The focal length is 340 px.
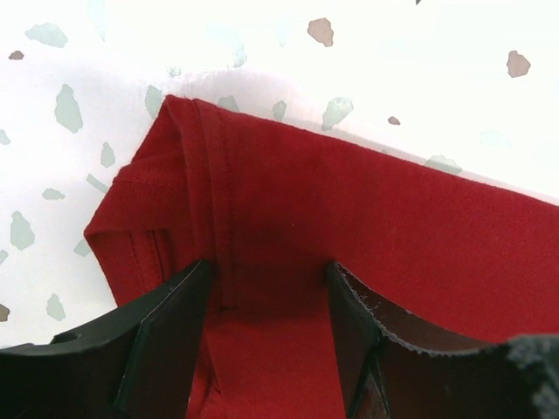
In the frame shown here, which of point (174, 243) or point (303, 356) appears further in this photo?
point (303, 356)

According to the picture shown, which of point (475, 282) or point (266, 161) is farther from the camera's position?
point (475, 282)

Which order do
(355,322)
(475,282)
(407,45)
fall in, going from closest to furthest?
(355,322) → (407,45) → (475,282)

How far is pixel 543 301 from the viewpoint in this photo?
0.161 metres

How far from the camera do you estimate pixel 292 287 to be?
14.9 cm

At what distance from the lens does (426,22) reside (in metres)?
0.125

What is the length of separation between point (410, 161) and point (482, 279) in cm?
6.7

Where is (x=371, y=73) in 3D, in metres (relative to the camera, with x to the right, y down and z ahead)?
(0.033, -0.053, 0.130)

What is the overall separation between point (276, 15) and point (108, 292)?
136 millimetres

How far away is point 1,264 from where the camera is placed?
14.7 cm

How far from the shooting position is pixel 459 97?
0.134m

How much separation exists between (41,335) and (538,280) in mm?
235

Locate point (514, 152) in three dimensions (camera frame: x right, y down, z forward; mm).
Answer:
(96, -25, 142)

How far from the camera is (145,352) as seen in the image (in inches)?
3.12

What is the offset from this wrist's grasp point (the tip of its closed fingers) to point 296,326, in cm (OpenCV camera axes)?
(1.3, 2.8, 0.9)

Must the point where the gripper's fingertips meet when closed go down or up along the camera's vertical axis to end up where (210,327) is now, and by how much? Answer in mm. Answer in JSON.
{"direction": "down", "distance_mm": 27}

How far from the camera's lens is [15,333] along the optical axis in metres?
0.158

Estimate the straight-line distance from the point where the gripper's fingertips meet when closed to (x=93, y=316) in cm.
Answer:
8.5

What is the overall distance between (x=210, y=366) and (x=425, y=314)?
104mm

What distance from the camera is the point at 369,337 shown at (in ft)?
0.253

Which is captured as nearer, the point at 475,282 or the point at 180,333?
the point at 180,333

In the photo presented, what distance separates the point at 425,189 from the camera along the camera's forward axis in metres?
0.141

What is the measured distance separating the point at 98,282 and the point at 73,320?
25mm

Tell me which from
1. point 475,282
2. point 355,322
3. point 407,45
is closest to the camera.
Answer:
point 355,322

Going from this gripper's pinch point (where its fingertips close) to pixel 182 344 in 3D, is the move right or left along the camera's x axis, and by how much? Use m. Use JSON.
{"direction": "left", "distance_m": 0.025}

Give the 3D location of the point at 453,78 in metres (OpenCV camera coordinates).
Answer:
(0.066, -0.052, 0.131)

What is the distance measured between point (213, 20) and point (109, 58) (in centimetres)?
4.1
